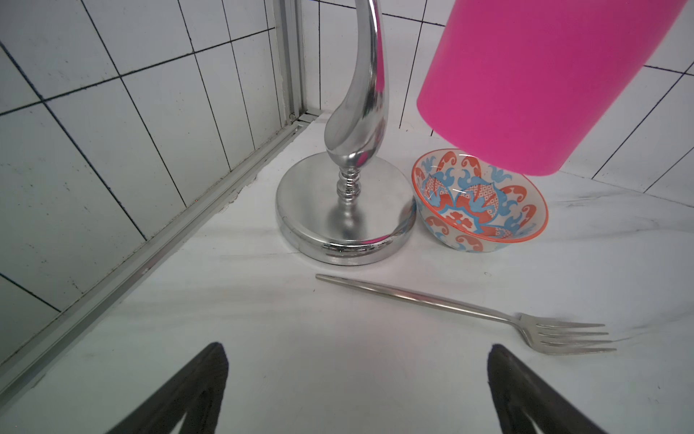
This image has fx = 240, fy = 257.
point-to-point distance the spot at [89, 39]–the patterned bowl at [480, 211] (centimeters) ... 37.7
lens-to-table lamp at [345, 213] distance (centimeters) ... 23.2
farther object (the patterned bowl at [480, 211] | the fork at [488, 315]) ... patterned bowl
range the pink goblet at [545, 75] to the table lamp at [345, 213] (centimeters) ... 16.8
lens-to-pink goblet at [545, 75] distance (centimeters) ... 9.7
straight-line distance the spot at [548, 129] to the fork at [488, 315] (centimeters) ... 14.2
